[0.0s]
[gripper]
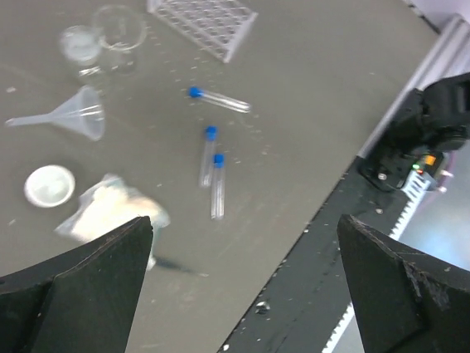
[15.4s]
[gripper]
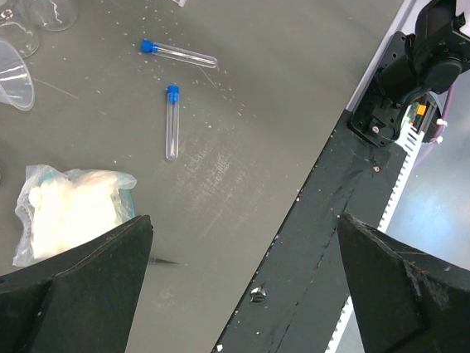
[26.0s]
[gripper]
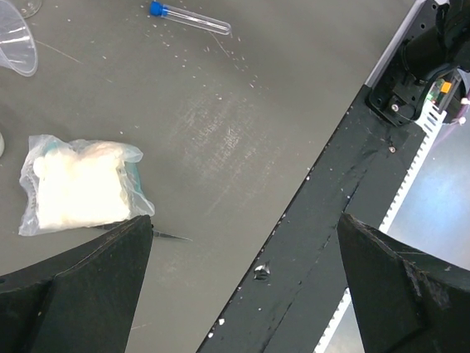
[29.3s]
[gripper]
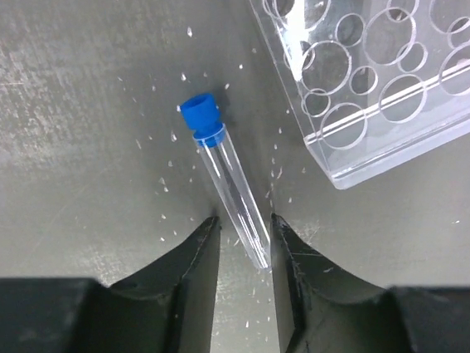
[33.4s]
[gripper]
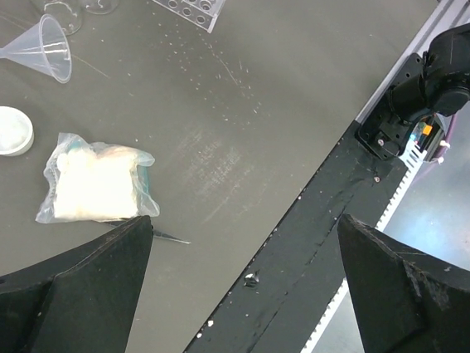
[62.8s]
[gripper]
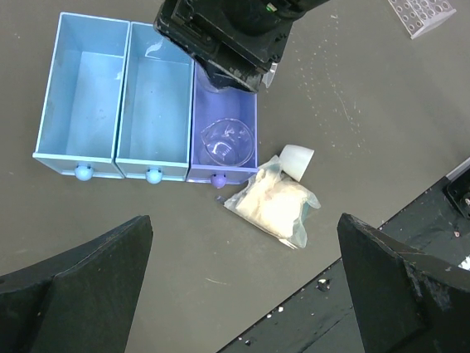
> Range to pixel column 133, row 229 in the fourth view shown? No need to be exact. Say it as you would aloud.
fifteen centimetres
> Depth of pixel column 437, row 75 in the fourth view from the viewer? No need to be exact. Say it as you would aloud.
thirteen centimetres
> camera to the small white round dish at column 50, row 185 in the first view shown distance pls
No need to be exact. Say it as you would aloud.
thirty-six centimetres
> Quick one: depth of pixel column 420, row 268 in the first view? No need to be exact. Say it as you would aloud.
eight centimetres
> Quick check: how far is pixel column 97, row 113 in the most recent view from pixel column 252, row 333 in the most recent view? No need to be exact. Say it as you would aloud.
thirty-three centimetres
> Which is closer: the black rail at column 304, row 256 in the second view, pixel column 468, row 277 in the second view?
pixel column 468, row 277 in the second view
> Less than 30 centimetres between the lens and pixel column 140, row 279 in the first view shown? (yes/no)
yes
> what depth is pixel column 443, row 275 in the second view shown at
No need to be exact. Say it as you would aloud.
eight centimetres
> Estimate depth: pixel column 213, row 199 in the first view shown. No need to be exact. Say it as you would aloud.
forty-three centimetres
